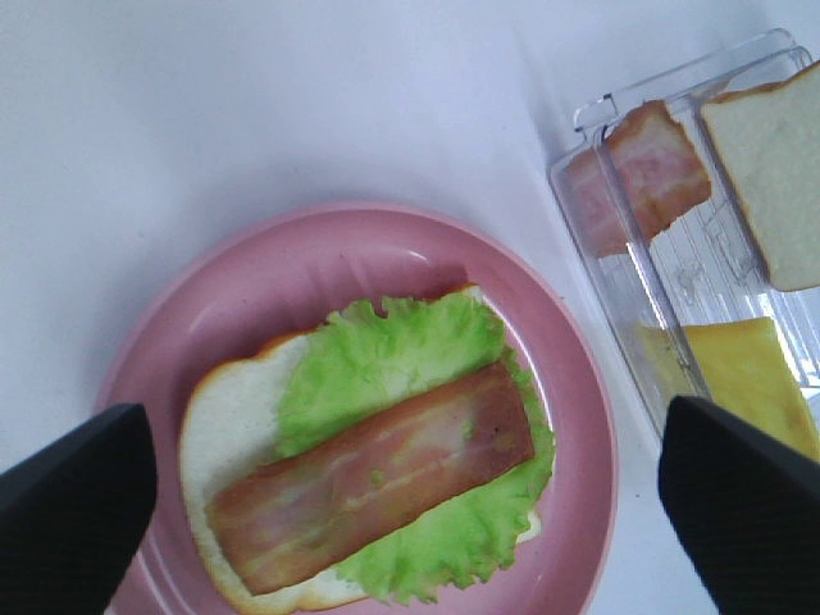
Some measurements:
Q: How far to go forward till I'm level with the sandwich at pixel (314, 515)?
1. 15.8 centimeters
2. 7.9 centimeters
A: 2
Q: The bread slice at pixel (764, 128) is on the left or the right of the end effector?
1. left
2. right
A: 2
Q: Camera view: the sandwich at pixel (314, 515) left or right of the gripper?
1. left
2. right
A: 1
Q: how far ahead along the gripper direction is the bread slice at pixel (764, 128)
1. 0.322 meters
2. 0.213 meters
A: 2
